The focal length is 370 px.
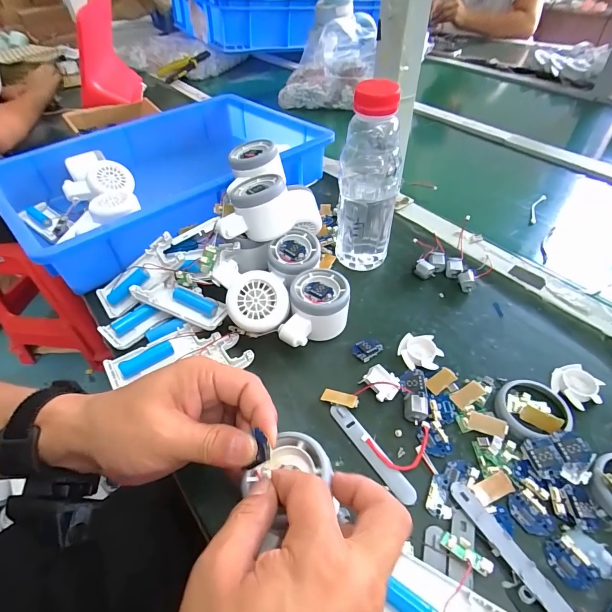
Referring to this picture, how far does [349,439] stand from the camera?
0.306m

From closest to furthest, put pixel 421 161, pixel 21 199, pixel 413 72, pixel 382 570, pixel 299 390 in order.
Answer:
pixel 382 570 → pixel 299 390 → pixel 413 72 → pixel 21 199 → pixel 421 161

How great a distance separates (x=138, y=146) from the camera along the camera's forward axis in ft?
1.987

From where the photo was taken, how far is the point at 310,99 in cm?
82.0

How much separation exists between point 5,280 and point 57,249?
1.169 m

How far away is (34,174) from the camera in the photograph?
20.98 inches

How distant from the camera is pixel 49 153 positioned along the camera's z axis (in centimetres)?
53.0

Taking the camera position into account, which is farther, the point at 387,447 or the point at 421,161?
the point at 421,161

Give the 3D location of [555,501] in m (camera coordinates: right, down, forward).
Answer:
(0.182, 0.142, 0.266)

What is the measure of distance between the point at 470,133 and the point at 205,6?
74.9cm

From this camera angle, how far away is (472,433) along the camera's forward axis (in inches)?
12.18

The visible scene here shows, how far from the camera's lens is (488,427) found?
0.307 m

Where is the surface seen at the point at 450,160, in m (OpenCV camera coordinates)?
(0.314, -0.315, 0.792)

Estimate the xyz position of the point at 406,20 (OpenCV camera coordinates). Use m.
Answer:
(0.110, -0.312, 0.399)

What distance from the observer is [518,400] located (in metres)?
0.326

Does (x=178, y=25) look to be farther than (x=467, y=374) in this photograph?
Yes

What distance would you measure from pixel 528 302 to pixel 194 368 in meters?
0.366

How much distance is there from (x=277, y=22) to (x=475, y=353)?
3.339 feet

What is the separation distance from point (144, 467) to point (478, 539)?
0.762ft

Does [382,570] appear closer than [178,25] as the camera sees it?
Yes

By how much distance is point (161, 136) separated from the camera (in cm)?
62.3

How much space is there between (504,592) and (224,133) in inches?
27.89

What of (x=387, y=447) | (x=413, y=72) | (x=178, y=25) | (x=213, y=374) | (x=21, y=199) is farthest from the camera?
(x=178, y=25)
